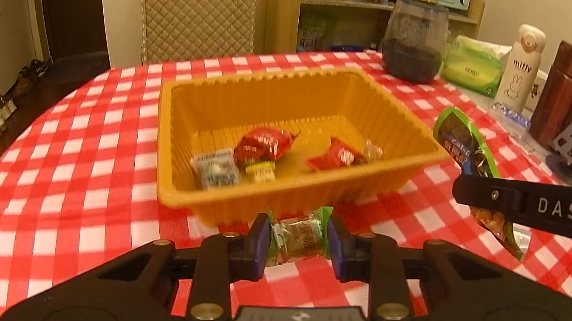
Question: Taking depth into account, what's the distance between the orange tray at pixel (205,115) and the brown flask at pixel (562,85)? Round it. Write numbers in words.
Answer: Sixty centimetres.

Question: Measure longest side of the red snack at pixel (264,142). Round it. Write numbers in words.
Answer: Seven centimetres.

